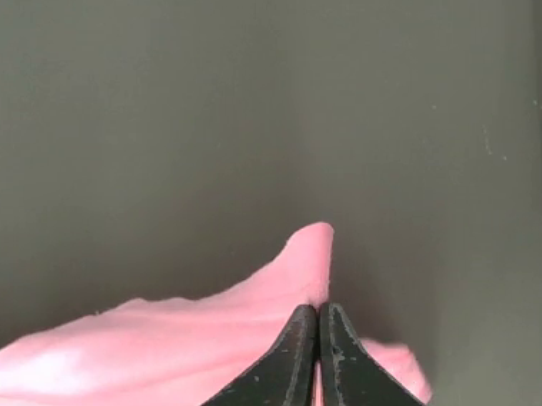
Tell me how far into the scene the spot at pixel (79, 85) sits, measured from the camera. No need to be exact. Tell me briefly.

51 cm.

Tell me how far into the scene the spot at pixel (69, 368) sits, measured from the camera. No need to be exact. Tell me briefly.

39 cm.

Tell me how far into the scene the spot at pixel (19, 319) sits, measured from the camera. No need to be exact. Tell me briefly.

49 cm.

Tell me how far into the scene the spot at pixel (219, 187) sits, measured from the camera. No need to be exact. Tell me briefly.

46 cm.

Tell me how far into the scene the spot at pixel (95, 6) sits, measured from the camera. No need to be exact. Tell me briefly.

52 cm.

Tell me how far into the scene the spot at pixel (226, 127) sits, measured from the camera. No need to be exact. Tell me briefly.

47 cm.

